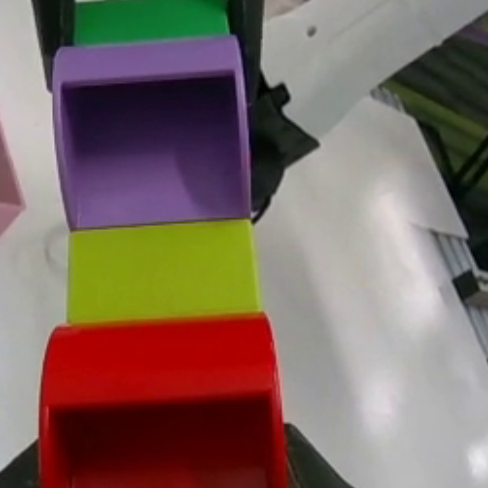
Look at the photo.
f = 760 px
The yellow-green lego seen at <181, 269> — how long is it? 3.1cm
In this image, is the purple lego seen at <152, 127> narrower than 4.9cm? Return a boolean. true
